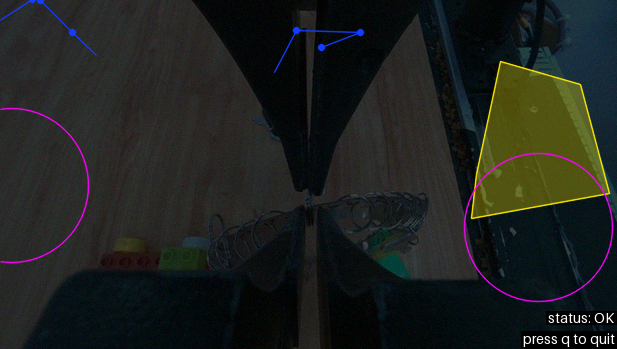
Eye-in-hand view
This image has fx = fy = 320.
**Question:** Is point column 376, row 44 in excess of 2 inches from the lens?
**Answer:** yes

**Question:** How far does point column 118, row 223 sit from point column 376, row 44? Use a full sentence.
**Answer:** Point column 118, row 223 lies at a distance from point column 376, row 44 of about 13.1 inches.

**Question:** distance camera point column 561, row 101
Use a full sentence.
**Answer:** The distance between the lens and point column 561, row 101 is 14.0 inches.

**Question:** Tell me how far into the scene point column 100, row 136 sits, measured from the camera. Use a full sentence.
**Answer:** The z-distance from the camera to point column 100, row 136 is 14.5 inches.

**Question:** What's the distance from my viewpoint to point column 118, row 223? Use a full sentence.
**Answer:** Point column 118, row 223 lies at roughly 12.6 inches from the camera.

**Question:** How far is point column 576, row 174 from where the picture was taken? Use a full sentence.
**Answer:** Looking through the camera, point column 576, row 174 is about 12.4 inches away.

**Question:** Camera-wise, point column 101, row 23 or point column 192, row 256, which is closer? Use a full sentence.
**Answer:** In the depth comparison of point column 101, row 23 and point column 192, row 256, the closer one is point column 192, row 256.

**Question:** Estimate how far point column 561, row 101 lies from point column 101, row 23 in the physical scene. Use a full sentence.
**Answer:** Point column 101, row 23 and point column 561, row 101 are 24.4 inches apart.

